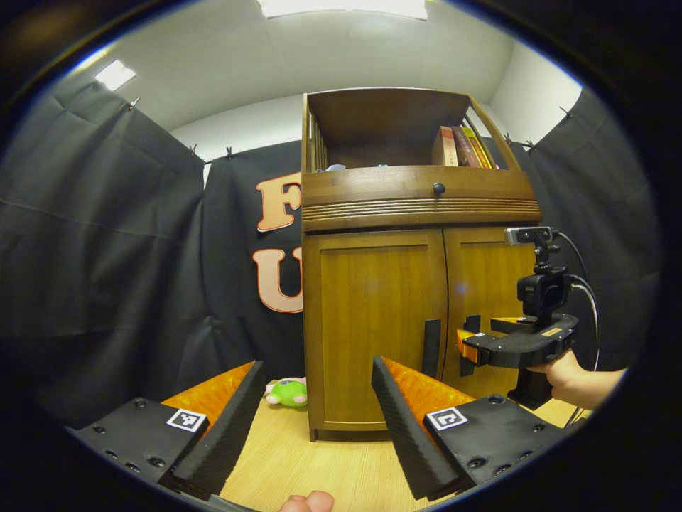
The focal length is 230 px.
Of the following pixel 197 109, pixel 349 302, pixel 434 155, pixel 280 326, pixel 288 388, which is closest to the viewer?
pixel 349 302

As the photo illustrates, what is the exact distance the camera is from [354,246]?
44.4 cm

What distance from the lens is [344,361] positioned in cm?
41.1

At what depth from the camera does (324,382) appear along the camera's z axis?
41.1 centimetres

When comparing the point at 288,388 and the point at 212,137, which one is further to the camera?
the point at 212,137

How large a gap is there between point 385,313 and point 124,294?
86.0 centimetres

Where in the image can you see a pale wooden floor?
[304,456]

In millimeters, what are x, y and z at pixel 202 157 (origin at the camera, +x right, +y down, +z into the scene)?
(-887, -747, 1156)

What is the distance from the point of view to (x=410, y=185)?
0.450 meters

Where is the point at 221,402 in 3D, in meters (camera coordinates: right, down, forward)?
(-0.057, 0.083, 0.079)

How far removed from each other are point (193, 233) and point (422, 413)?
46.50 inches

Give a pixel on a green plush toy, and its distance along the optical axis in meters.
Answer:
(290, 392), 0.589 meters

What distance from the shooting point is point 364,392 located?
1.309 feet

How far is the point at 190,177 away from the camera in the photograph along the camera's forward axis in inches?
38.09

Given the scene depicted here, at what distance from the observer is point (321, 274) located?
1.456 feet

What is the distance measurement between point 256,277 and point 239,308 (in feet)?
0.697

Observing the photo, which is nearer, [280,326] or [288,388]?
[288,388]

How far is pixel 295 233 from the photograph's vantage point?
97.7 centimetres

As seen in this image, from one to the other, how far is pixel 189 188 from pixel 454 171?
118.7 centimetres
